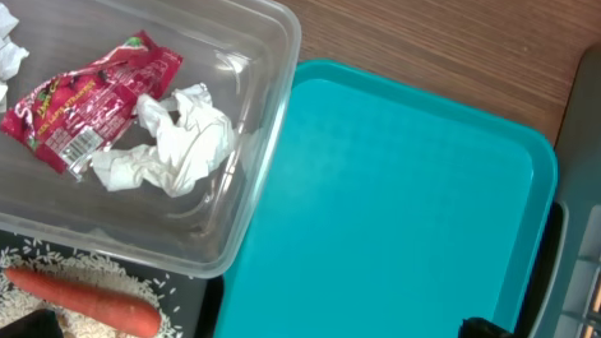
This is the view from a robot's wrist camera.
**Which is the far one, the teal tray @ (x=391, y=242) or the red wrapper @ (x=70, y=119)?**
the teal tray

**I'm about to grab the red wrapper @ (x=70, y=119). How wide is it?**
5.7 cm

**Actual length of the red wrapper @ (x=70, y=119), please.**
12.3 cm

